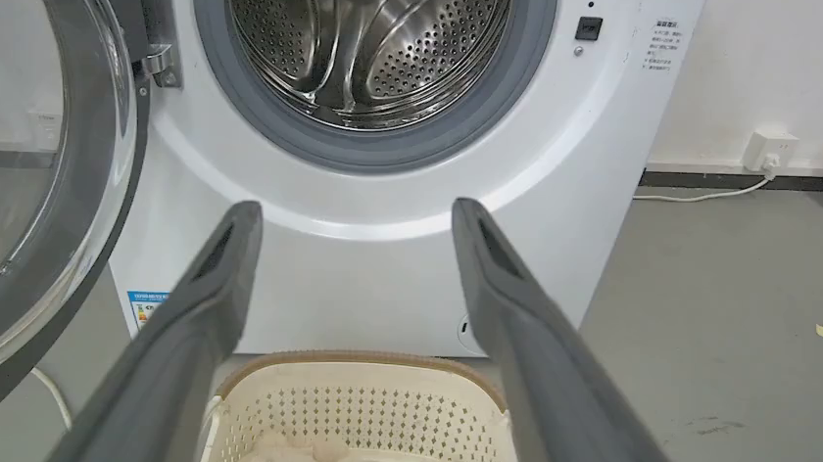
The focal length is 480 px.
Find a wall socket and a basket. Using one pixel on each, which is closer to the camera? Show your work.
Wall socket: at (776, 143), depth ≈ 106.8 cm
Basket: at (414, 410), depth ≈ 53.5 cm
Depths: 53.5 < 106.8
Closer to the camera: basket
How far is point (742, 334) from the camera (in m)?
0.763
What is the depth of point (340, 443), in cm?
53.6
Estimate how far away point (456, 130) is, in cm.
50.8
